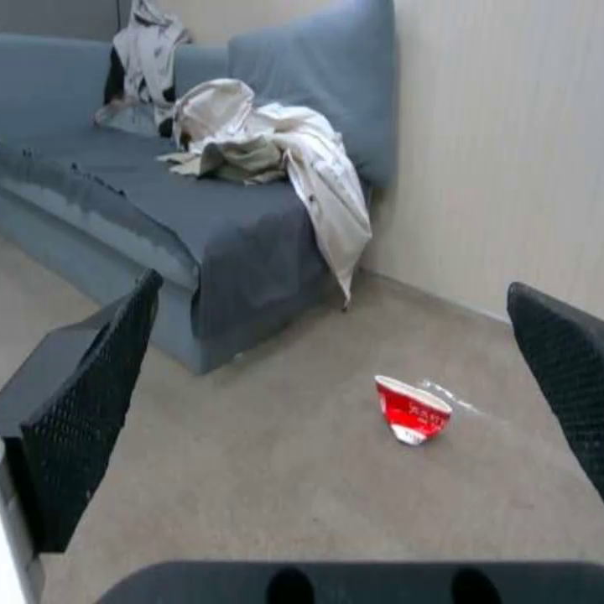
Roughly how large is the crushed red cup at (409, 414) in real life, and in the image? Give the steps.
Actual size ≈ 12.8 cm
Edge pixels: (381, 404), (444, 428)
Size in the image = √((444 - 381)² + (428 - 404)²) = 67 px
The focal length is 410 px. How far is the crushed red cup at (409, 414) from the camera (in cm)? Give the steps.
Depth = focal length · actual size / size in the image = 410 · 12.8 / 67 = 78.3 cm
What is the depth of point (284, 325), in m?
1.153
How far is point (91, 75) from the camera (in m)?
1.722
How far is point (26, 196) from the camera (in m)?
1.313
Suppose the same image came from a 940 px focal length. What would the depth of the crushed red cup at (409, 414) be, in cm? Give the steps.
Depth = focal length · actual size / size in the image = 940 · 12.8 / 67 = 179.6 cm
